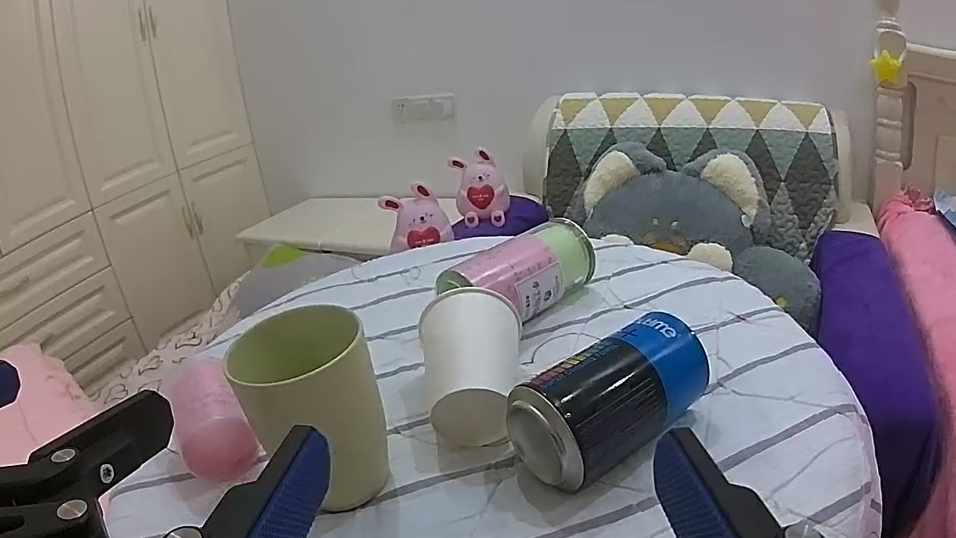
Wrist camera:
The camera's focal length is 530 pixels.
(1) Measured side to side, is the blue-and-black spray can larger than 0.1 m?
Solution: no
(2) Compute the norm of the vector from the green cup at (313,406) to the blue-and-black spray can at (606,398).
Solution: about 0.141 m
